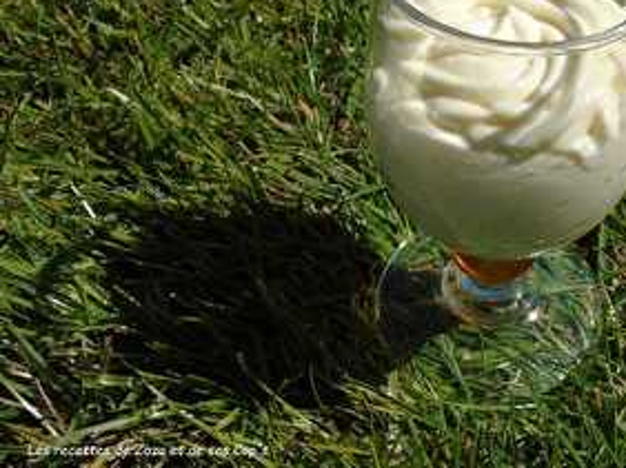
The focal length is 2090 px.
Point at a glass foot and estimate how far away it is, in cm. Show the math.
Pixel: (485, 324)
Opposite edges: (380, 327), (600, 322)
Span in the image = √((600 - 380)² + (327 - 322)²) = 220 px
Real span ≈ 6.7 cm
Depth = focal length · real span / span in the image = 2090 · 6.7 / 220 = 63.6 cm
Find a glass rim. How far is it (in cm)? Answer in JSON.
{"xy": [540, 47], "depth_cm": 50.2}
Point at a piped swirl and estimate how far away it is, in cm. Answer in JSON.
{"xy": [509, 76], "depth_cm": 51.0}
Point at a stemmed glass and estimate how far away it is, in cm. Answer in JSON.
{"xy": [507, 116], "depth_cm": 51.0}
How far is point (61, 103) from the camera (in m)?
0.680
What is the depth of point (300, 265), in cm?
63.2
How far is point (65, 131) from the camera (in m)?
0.667
